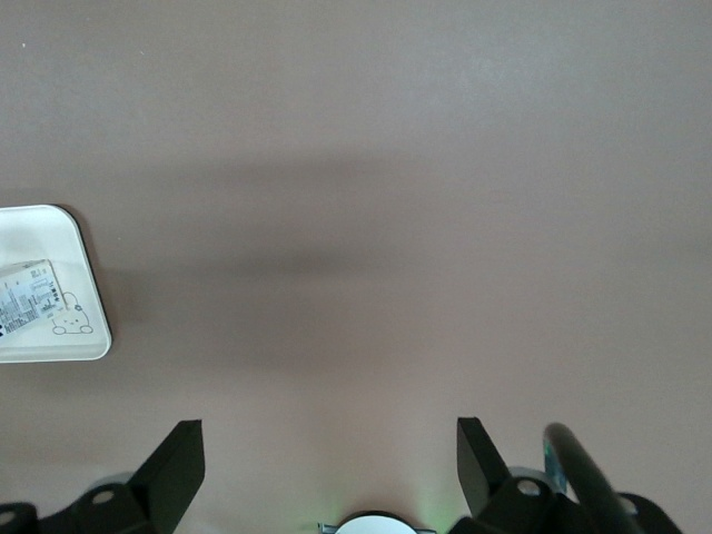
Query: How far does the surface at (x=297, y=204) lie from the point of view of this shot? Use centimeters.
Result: ~51.2 cm
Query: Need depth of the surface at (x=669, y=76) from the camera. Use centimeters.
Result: ~43.4 cm
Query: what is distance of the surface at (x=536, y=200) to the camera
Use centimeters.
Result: ~48.7 cm
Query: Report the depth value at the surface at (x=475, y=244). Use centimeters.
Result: ~51.0 cm
